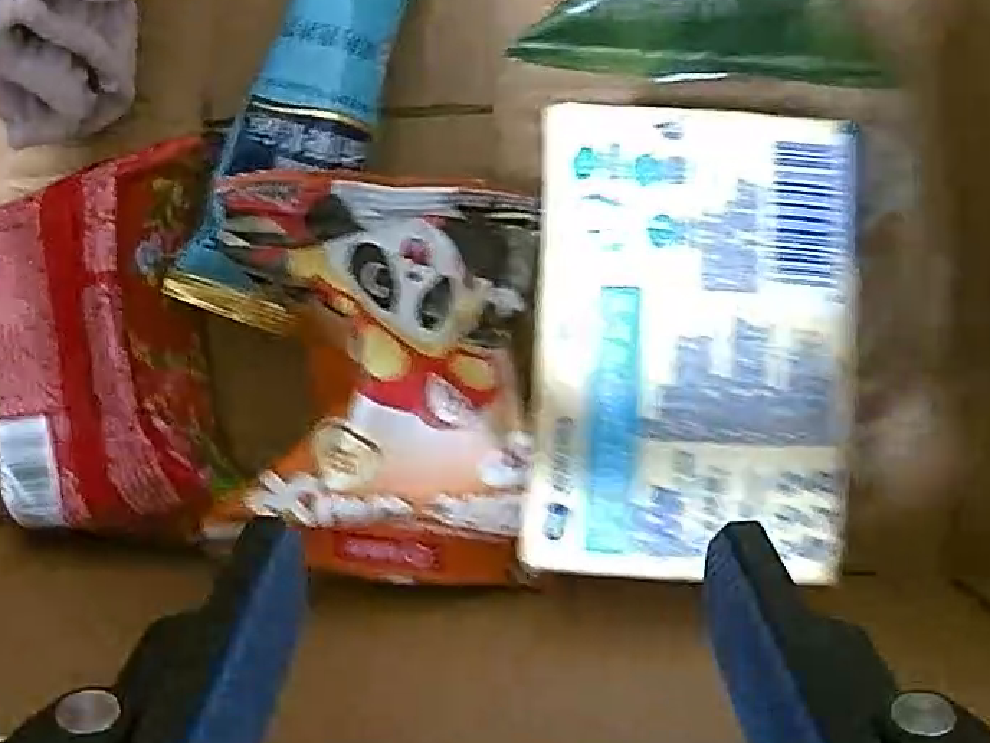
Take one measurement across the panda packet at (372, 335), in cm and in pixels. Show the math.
True size ≈ 8.9 cm
Opposite edges: (364, 577), (378, 179)
Apparent size = sqrt((378 - 364)^2 + (577 - 179)^2) = 398 px
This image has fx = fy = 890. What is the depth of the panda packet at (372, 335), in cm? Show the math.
Depth = focal length * true size / apparent size = 890 * 8.9 / 398 = 19.9 cm
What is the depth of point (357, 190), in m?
0.20
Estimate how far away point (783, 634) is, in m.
0.09
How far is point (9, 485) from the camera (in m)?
0.20
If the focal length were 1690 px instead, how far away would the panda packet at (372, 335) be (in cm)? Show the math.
Depth = focal length * true size / apparent size = 1690 * 8.9 / 398 = 37.8 cm
